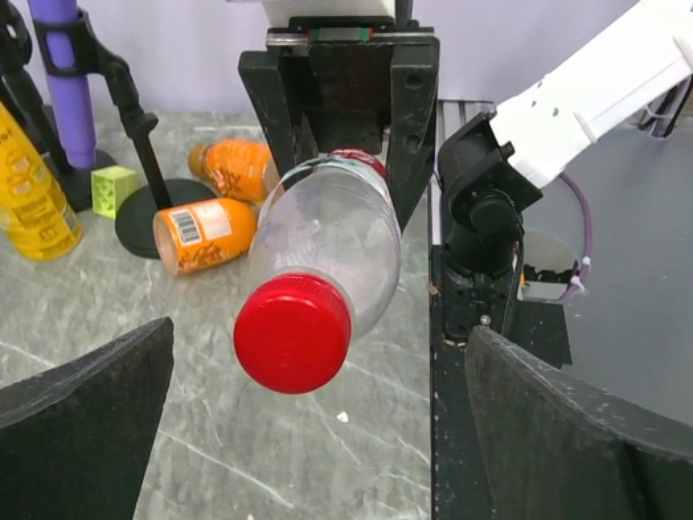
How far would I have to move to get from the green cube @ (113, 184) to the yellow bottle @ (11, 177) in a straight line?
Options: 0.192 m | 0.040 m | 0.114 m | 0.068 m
0.114 m
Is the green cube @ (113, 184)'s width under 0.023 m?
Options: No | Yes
No
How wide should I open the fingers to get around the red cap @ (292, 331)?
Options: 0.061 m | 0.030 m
0.030 m
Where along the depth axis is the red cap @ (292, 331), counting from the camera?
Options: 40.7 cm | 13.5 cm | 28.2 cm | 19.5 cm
13.5 cm
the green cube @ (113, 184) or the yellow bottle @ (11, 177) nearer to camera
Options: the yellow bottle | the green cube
the yellow bottle
